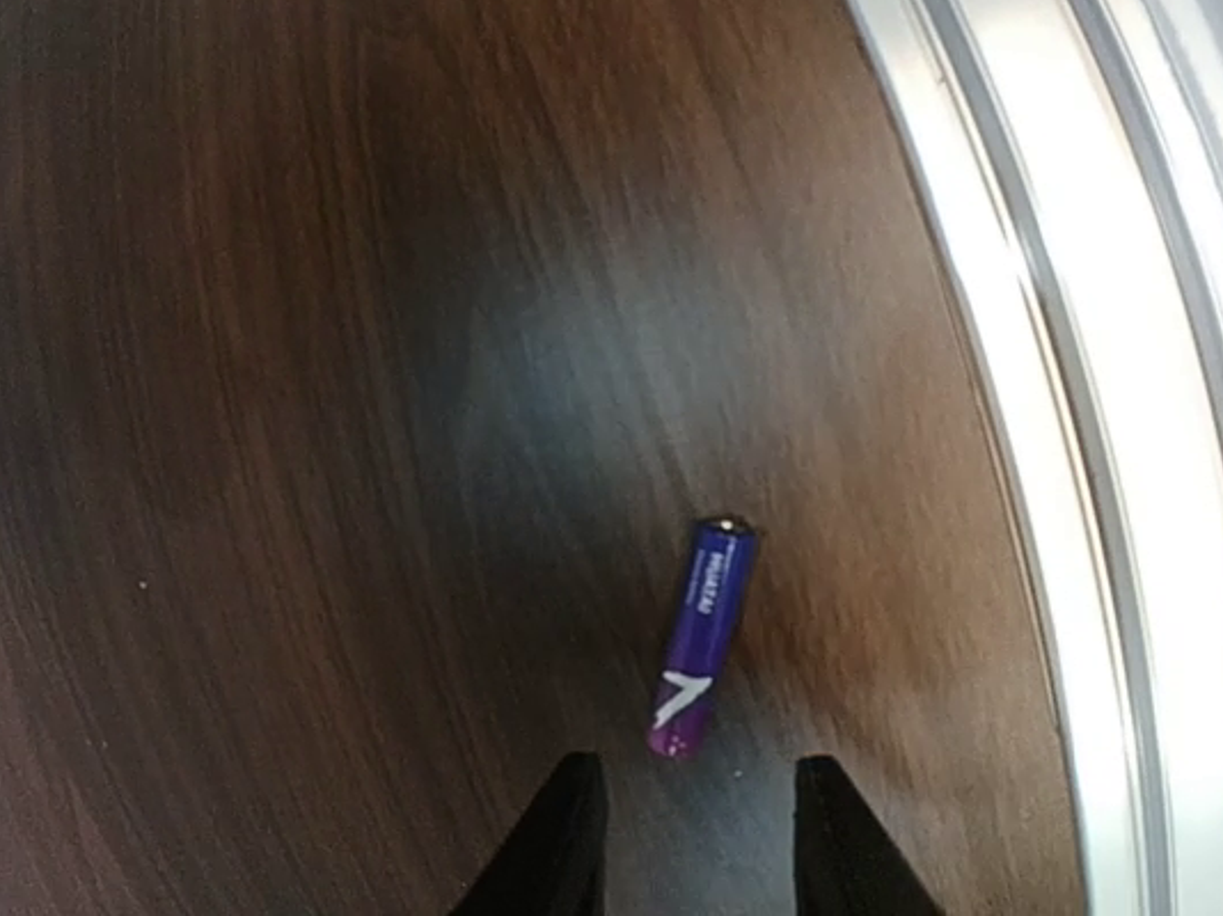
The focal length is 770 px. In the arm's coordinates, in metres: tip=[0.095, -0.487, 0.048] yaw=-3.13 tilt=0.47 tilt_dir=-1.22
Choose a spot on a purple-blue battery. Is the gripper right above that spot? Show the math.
Purple-blue battery: at (724, 543)
Where the gripper would land: (735, 683)
Gap right in the image ~ -0.001 m
Gap up in the image ~ 0.028 m
Image right, in the arm's axes = (cos(yaw), sin(yaw)) = (cos(-3.13), sin(-3.13)) = (-1.000, -0.012)
Image up, in the arm's axes = (-sin(yaw), cos(yaw)) = (0.012, -1.000)
Move = gap right * image right + gap up * image up = -0.001 * (-1.000, -0.012) + 0.028 * (0.012, -1.000) = (0.001, -0.028) m
Goal = tip + move = (0.095, -0.487) + (0.001, -0.028) = (0.096, -0.515) m
Distance to move = sqrt(0.001**2 + (-0.028)**2) = 0.028 m
Lined up (within 0.02 m)? 0.028 >= 0.02, so no
